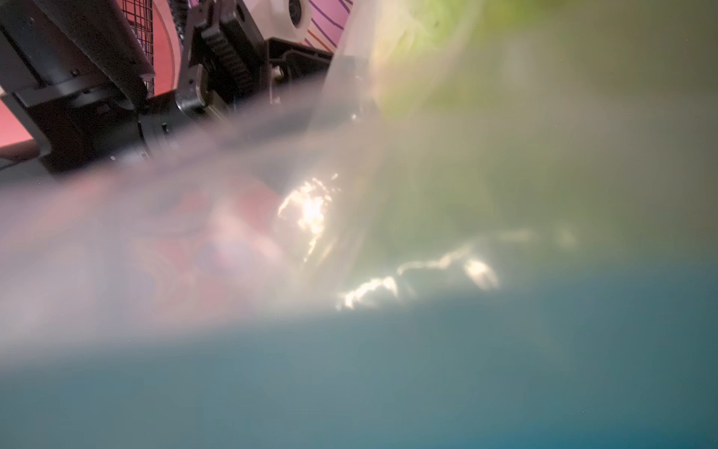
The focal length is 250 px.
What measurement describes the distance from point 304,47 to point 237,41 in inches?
1.56

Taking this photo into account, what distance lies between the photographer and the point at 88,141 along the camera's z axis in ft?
0.556

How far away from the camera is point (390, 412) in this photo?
0.260 ft

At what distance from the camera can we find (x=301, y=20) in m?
0.205

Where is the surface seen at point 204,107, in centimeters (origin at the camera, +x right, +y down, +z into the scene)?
(-7.2, -5.5, 12.8)

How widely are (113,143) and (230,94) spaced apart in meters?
0.094

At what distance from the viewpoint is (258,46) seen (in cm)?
14.7

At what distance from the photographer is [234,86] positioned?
0.147 metres

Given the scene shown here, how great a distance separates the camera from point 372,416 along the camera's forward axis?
2.53 inches

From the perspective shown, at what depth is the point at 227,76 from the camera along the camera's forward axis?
0.467 feet

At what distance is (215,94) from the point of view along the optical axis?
0.437 feet

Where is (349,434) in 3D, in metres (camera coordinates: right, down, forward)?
(0.002, 0.091, 0.116)

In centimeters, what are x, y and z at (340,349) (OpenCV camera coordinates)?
(-0.3, 4.5, 9.7)

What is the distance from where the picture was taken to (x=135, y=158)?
172 mm

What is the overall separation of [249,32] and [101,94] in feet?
0.334
